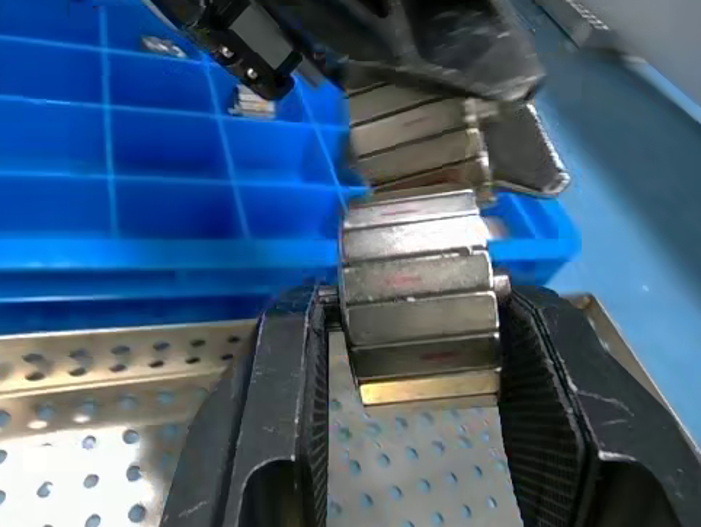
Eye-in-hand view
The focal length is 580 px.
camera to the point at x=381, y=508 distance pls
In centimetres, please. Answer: approx. 24.5 cm
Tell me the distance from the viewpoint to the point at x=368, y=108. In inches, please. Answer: approx. 3.8 in
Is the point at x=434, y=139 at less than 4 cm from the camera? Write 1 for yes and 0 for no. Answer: 0
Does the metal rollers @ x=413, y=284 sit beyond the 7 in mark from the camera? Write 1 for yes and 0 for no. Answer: 0
